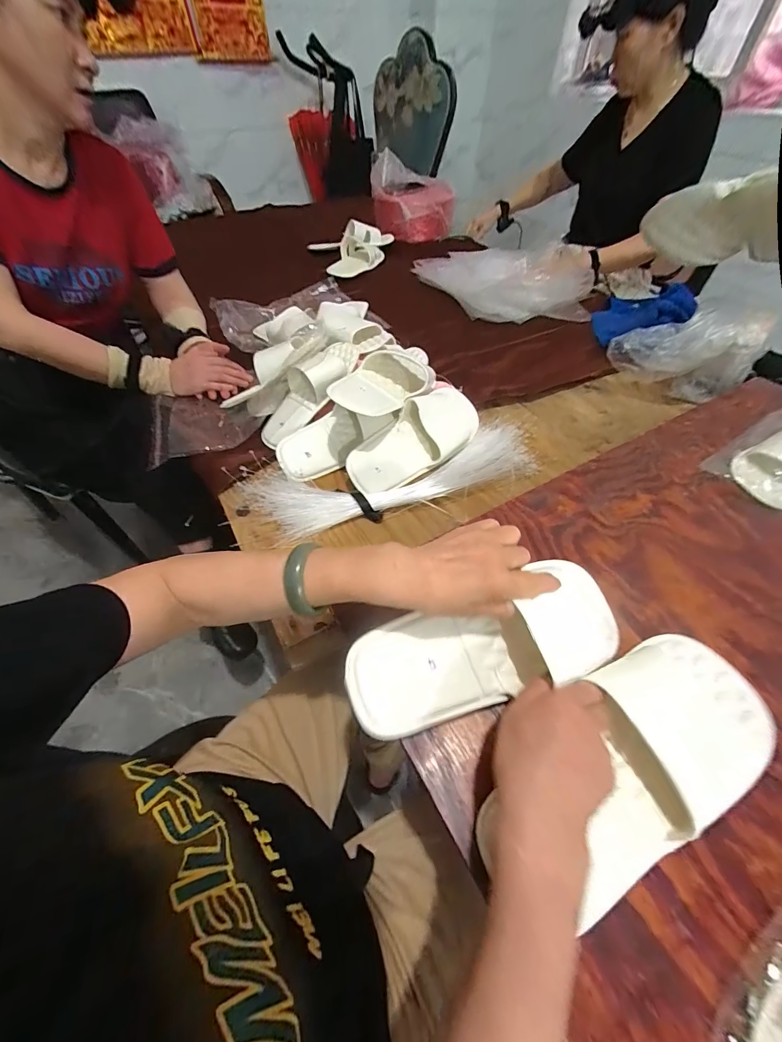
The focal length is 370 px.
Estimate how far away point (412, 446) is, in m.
0.578
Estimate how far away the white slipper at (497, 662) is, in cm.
33.5
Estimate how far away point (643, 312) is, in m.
0.893
